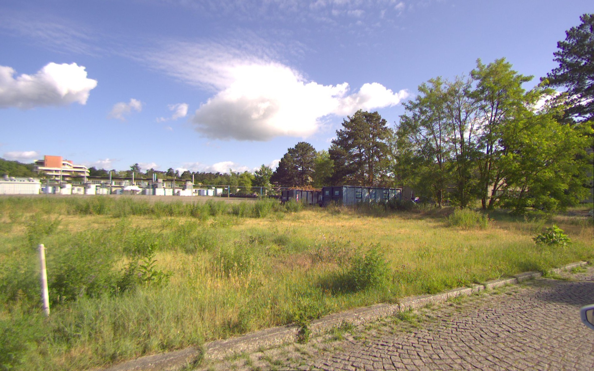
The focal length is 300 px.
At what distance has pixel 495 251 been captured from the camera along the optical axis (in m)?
7.09

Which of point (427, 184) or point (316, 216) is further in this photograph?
point (427, 184)

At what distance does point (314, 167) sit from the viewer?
3057 inches

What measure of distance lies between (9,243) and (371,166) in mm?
59430

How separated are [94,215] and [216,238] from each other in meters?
8.14

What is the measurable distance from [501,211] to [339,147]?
42.9 m

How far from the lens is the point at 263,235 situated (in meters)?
9.34

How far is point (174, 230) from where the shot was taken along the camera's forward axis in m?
8.03

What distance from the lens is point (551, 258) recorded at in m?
6.83

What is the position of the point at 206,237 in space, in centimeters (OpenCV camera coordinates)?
(-221, 114, 722)

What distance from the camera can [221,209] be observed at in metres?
16.2

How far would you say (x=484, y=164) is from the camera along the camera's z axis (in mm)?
21437

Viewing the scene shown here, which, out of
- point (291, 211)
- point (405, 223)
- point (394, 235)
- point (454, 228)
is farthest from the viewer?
point (291, 211)

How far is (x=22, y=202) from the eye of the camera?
1688 cm

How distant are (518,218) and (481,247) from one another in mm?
10706

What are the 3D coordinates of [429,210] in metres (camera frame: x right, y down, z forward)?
(8.08, 1.34, 18.93)

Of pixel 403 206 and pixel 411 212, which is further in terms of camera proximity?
pixel 403 206

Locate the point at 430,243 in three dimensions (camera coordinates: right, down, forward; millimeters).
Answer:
(3555, 1440, 8244)

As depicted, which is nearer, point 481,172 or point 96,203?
point 96,203

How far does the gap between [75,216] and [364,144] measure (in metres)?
67.0

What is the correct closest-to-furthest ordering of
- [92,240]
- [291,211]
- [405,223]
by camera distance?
[92,240] → [405,223] → [291,211]

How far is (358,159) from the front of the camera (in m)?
59.7

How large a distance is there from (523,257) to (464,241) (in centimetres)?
172
